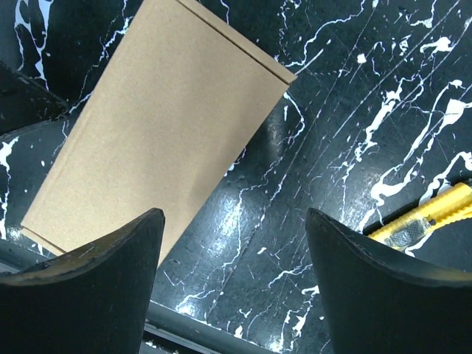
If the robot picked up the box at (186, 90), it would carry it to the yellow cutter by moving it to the right in the frame.
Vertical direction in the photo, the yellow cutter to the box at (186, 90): up.
